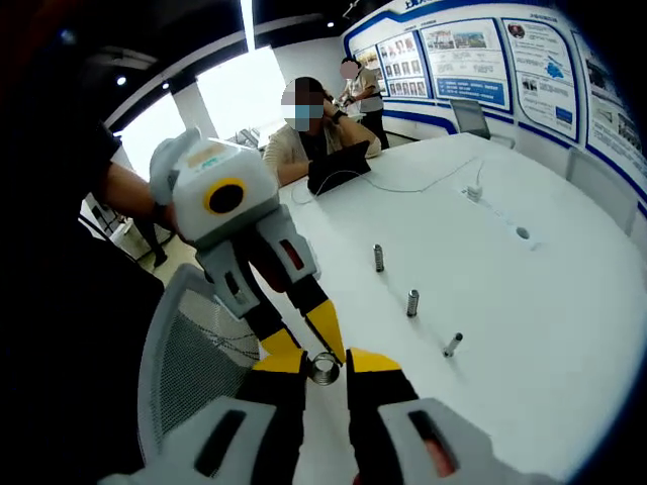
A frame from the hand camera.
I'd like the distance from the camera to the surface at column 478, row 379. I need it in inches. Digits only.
7.5
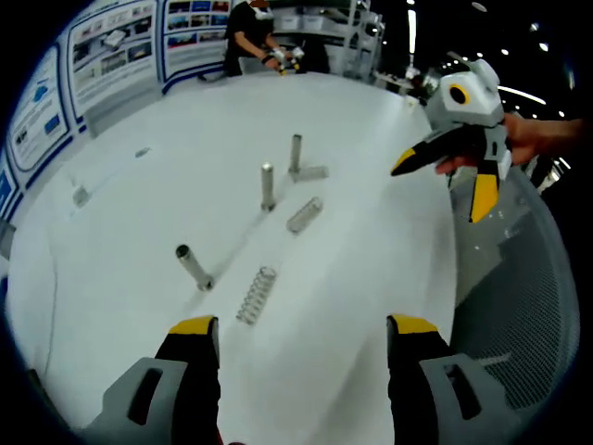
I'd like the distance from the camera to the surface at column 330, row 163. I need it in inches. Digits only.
11.9
